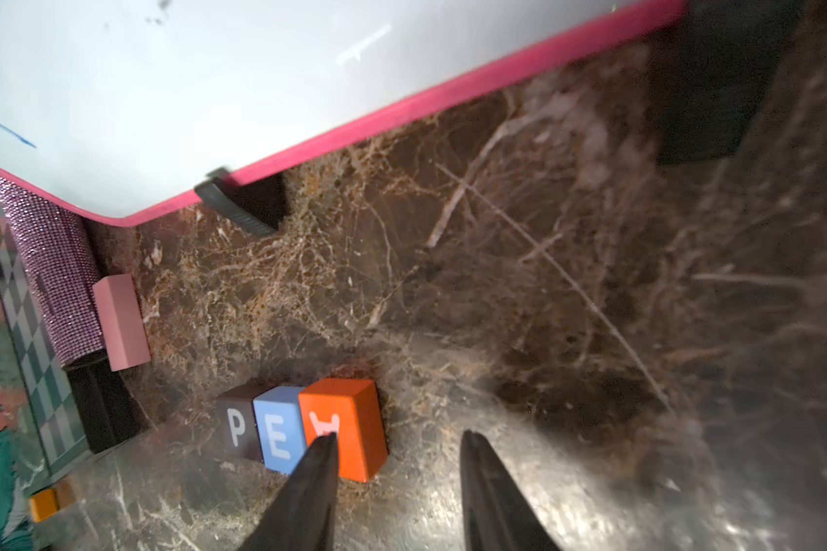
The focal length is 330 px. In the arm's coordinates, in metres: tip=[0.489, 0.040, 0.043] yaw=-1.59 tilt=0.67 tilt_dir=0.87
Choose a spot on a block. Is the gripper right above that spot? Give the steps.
Block: pixel (337, 403)
Going straight down, the gripper lands at: (435, 412)
Offset right in the image ≈ -0.032 m
Offset up in the image ≈ 0.001 m
Image right, in the arm's axes = (cos(yaw), sin(yaw)) = (cos(-1.59), sin(-1.59)) = (-0.019, -1.000)
Image up, in the arm's axes = (-sin(yaw), cos(yaw)) = (1.000, -0.019)
Move = offset right × image right + offset up × image up = -0.032 × (-0.019, -1.000) + 0.001 × (1.000, -0.019) = (0.002, 0.032) m
Target = tip + move = (0.489, 0.040) + (0.002, 0.032) = (0.491, 0.072) m
Distance to move = √(0.002² + 0.032²) = 0.032 m
Lined up (within 0.02 m)? 0.032 ≥ 0.02, so no
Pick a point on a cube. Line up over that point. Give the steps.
Cube: pixel (236, 401)
Going straight down, the gripper lands at: (435, 412)
Offset right in the image ≈ -0.097 m
Offset up in the image ≈ -0.015 m (measured in the arm's xy plane; from this camera angle, the point appears above the landing spot)
Image right, in the arm's axes = (cos(yaw), sin(yaw)) = (cos(-1.59), sin(-1.59)) = (-0.019, -1.000)
Image up, in the arm's axes = (-sin(yaw), cos(yaw)) = (1.000, -0.019)
Move = offset right × image right + offset up × image up = -0.097 × (-0.019, -1.000) + (-0.015) × (1.000, -0.019) = (-0.013, 0.097) m
Target = tip + move = (0.489, 0.040) + (-0.013, 0.097) = (0.476, 0.137) m
Distance to move = √((-0.013)² + 0.097²) = 0.098 m
Lined up before the move (within 0.02 m)? 0.098 ≥ 0.02, so no
